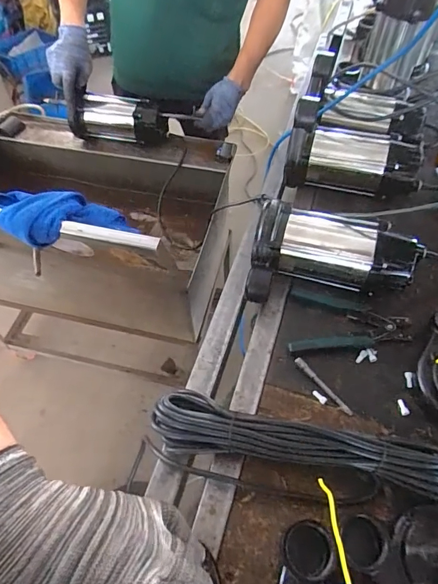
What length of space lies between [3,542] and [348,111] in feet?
2.751

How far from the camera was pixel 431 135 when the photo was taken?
832 millimetres

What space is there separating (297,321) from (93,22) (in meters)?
2.588

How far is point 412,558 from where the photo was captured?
418 mm

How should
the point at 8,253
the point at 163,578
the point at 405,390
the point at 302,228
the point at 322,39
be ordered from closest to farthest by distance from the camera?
the point at 163,578, the point at 405,390, the point at 302,228, the point at 8,253, the point at 322,39

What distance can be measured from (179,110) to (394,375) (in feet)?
2.707

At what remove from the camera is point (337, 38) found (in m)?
1.106

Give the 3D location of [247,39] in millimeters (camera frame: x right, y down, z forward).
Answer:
(69, -608, 958)

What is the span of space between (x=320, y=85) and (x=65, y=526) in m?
0.823

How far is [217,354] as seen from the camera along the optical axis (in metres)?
0.579

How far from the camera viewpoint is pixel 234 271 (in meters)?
0.655

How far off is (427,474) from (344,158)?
0.524 metres

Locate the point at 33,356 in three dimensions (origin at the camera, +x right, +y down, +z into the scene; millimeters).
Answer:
(-620, 214, 1331)

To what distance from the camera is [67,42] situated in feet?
3.019

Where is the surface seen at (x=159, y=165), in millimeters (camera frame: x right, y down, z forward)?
(-157, -330, 1041)

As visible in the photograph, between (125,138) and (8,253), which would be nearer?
(8,253)

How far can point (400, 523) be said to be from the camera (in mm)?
437

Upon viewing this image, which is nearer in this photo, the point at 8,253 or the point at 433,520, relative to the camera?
the point at 433,520

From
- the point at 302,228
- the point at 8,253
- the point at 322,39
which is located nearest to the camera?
the point at 302,228

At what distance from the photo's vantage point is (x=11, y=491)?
22.7 cm

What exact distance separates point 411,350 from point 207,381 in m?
0.294

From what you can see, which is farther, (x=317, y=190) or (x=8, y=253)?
(x=8, y=253)

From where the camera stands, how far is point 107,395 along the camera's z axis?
130.2 cm
